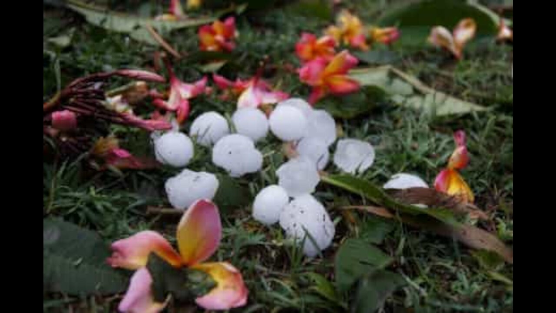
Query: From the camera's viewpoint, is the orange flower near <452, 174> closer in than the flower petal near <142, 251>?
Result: nope
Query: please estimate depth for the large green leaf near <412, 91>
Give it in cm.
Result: 62.9
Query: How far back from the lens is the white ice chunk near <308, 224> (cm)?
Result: 46.1
